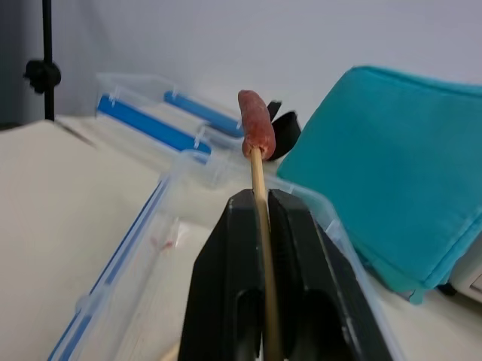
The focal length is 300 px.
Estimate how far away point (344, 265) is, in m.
0.063
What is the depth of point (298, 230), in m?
0.068
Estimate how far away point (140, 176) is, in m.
0.287
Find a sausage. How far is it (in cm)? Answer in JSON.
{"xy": [254, 114], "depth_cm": 14.9}
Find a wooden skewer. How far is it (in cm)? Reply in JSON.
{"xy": [275, 342], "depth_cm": 6.4}
